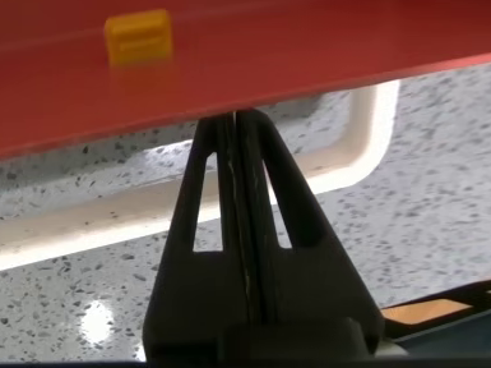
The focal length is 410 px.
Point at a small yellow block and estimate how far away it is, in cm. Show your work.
Pixel: (137, 31)
Endpoints: (106, 42), (170, 32)
Size in pixels = √((170 - 106)² + (42 - 32)²) = 65 px
Actual size ≈ 1.5 cm
Distance = focal length × actual size / size in pixels = 410 × 1.5 / 65 = 9.5 cm
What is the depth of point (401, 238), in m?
0.207
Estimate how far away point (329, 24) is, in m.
0.108
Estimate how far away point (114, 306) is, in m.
0.179
